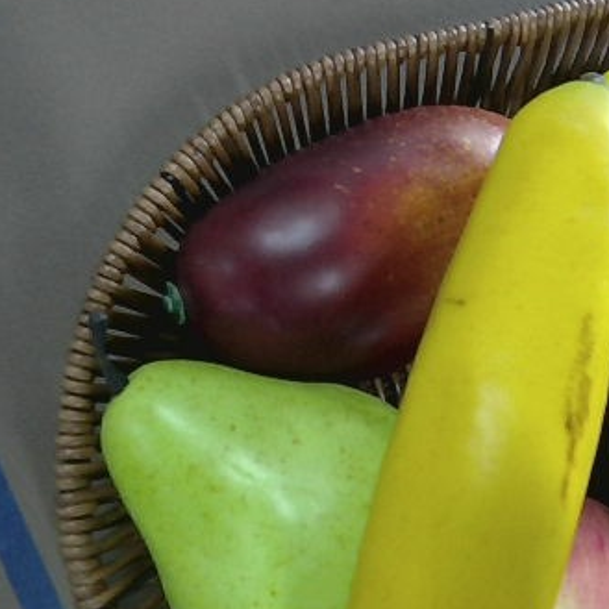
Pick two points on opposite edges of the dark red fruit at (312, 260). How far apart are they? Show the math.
Physical size ≈ 7.2 cm
Edge pixels: (266, 373), (370, 120)
Size in pixels = √((370 − 266)² + (373 − 120)²) = 274 px
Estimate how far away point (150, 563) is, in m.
0.223
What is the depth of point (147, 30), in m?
0.259
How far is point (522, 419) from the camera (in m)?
0.162
